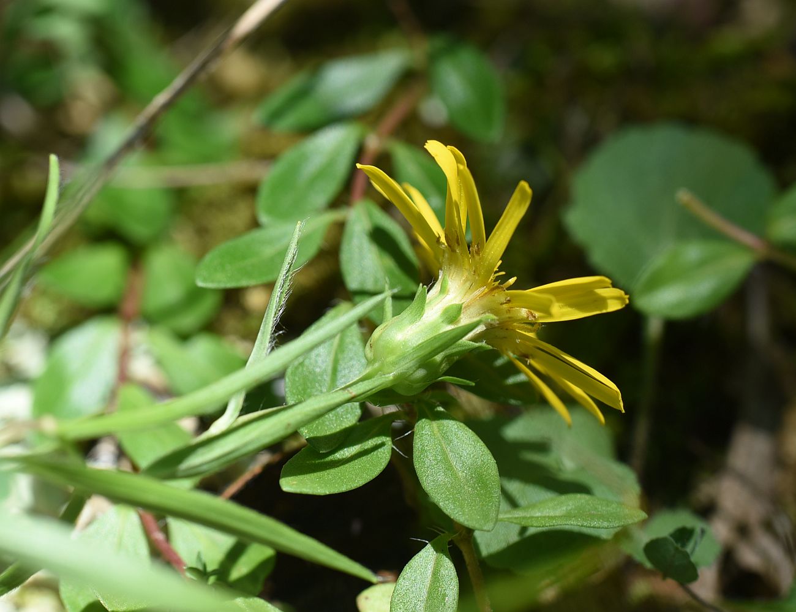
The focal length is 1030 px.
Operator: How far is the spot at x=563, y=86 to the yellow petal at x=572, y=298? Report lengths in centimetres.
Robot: 7.5 centimeters
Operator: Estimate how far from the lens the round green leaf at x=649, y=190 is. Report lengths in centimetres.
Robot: 13.1 centimeters
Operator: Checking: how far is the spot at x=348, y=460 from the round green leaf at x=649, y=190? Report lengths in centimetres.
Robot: 6.7 centimeters
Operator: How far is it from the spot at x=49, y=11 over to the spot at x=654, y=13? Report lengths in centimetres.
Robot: 9.5 centimeters
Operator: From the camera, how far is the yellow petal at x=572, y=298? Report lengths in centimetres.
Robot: 8.6 centimeters
